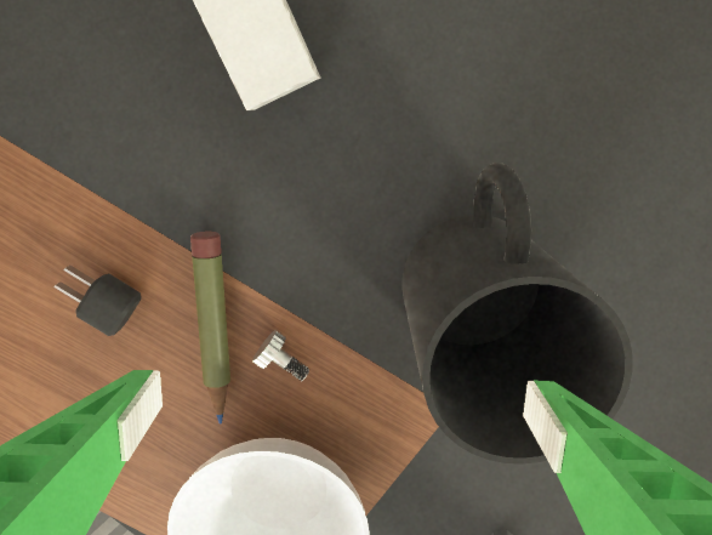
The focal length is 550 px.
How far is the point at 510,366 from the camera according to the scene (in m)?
0.31

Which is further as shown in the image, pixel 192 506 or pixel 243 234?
pixel 192 506

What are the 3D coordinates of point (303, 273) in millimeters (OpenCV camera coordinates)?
(-32, 4, 332)

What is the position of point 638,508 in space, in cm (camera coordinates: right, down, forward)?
(4.6, 3.9, 9.0)

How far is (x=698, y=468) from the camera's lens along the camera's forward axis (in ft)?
1.22

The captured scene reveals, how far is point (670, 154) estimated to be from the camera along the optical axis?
310 mm

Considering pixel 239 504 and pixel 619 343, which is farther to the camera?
pixel 239 504

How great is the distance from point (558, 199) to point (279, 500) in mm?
267

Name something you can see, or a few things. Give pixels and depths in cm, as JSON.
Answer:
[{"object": "block", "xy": [252, 32], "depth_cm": 26.8}, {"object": "mug", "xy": [505, 325], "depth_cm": 33.7}, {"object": "bolt", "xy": [279, 356], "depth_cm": 33.0}, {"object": "marker", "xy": [211, 316], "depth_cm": 32.3}, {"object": "bowl", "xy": [268, 502], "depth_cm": 37.7}, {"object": "plug", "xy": [102, 301], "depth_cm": 31.3}]

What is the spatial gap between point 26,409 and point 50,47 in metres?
0.23

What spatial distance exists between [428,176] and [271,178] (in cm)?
9.1

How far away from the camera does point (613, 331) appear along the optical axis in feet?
0.74

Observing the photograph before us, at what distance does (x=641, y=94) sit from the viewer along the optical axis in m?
0.30

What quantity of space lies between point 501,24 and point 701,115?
12.2cm

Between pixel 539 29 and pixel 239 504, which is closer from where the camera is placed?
pixel 539 29

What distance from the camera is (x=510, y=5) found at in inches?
11.31

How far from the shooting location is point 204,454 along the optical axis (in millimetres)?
370

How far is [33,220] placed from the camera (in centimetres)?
32.3
